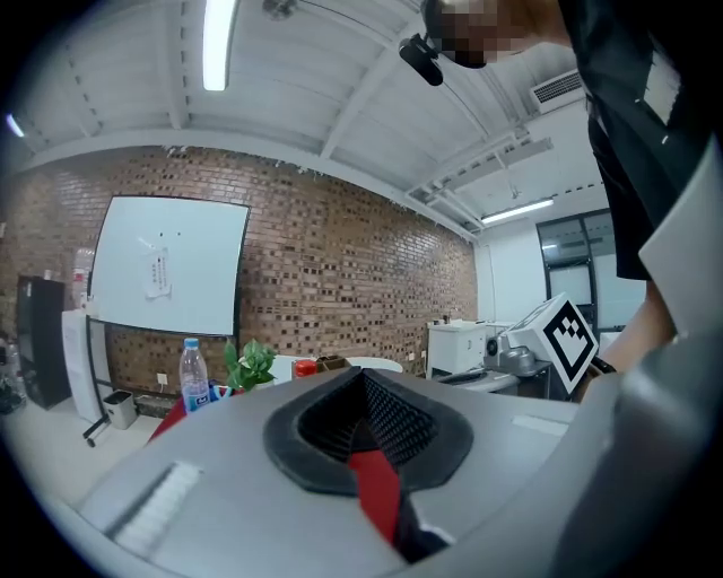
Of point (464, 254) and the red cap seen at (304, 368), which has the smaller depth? red cap seen at (304, 368)
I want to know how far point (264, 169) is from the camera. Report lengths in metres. 1.36
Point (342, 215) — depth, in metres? 1.77
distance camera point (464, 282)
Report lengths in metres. 3.04
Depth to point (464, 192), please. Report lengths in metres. 2.39
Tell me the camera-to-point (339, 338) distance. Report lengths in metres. 1.63
